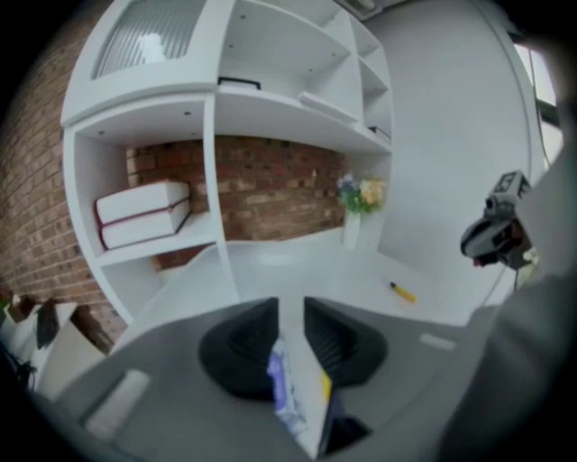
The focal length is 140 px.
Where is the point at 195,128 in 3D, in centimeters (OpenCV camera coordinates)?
(-23.1, -25.1, 24.3)

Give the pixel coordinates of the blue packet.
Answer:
[281, 393]

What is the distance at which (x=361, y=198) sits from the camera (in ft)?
1.829

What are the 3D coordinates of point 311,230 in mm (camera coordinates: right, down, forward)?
(123, -5, 777)

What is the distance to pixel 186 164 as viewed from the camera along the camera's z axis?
375 mm

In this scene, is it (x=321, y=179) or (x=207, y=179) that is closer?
(x=207, y=179)

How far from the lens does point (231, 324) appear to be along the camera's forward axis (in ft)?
0.179

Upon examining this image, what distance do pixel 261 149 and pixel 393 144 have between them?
22.86 inches

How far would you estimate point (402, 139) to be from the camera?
0.428 meters

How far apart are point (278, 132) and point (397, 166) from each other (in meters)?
0.533

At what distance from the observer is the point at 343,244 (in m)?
0.713

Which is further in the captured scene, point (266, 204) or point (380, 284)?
point (266, 204)

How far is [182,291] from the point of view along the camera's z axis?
148mm

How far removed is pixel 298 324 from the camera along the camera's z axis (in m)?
0.307

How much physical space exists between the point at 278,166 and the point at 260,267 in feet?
1.503

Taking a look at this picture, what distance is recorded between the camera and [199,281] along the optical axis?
0.188m

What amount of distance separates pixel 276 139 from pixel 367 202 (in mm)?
468

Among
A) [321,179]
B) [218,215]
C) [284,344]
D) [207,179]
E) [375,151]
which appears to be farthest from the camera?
[321,179]
